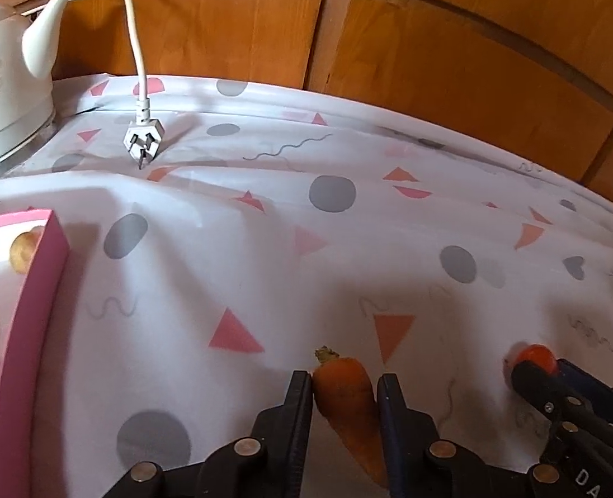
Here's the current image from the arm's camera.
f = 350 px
Question: Depth of the orange tapered carrot at column 350, row 413 from the viewer (cm)? No need to be exact.
Answer: That's 10 cm.

Question: what depth is the table at column 401, row 249 at
Report lengths in cm. No need to be exact.
Answer: About 22 cm from the camera.

Question: From where this photo was taken, how far away is the point at column 173, row 28 (cm)? No need to be exact.
Answer: The depth is 29 cm.

Question: How far does the point at column 372, row 356 lie from the point of view of this shot (cm)? No need to be exact.
Answer: Estimated at 16 cm.

Question: What depth does the camera see the point at column 250, row 258 at (cm)? No need to be exact.
Answer: 19 cm, roughly.

Question: From the camera, how far is the point at column 318, row 316 (cm)? No need to be exact.
Answer: Around 17 cm.

Question: I need to know which is nearer the camera, the point at column 443, row 401 or the point at column 220, row 247.
Answer: The point at column 443, row 401 is nearer the lens.

Question: If I drew a straight line from the table at column 401, row 249 to the orange tapered carrot at column 350, row 413, how long would it be (cm)? No need to be exact.
Answer: Best guess: 14 cm.

